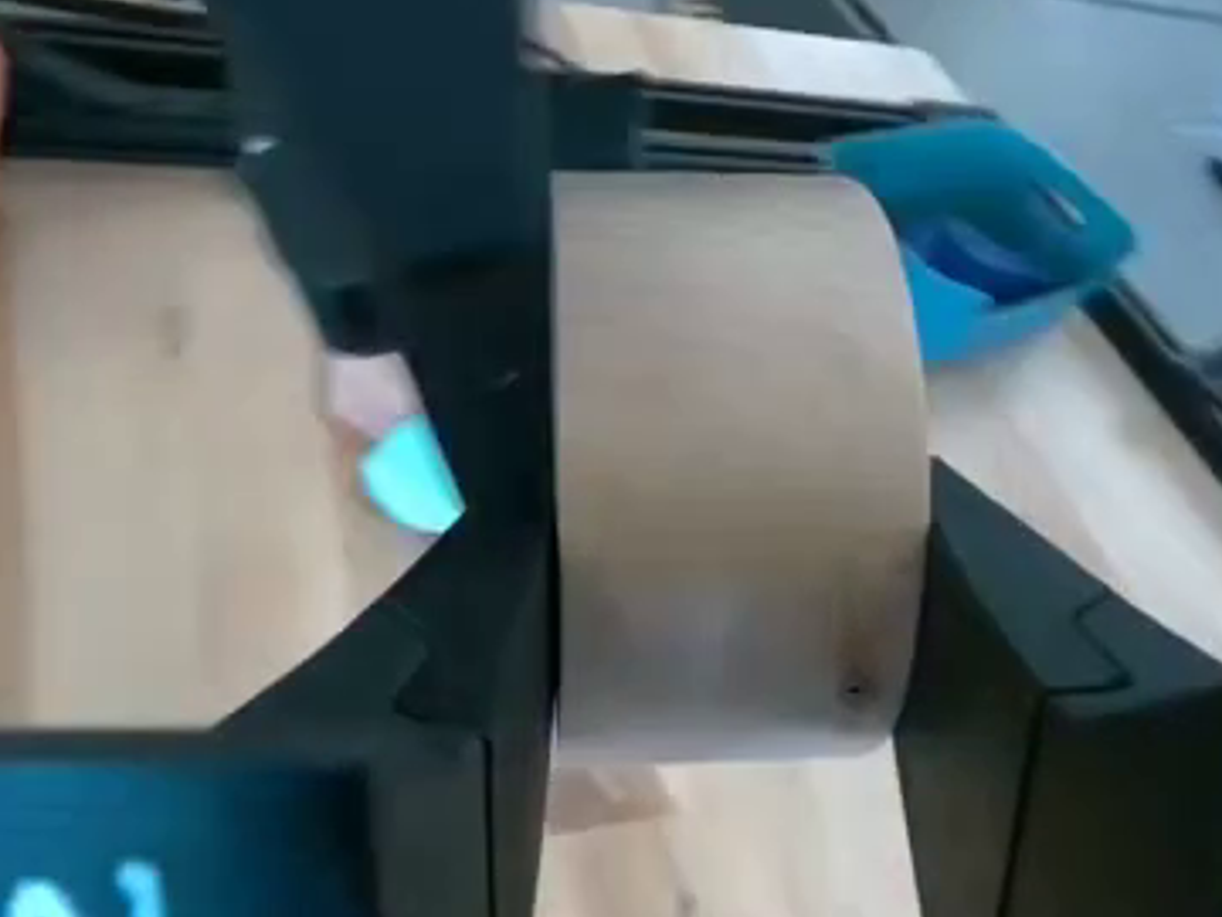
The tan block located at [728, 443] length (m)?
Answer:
0.052
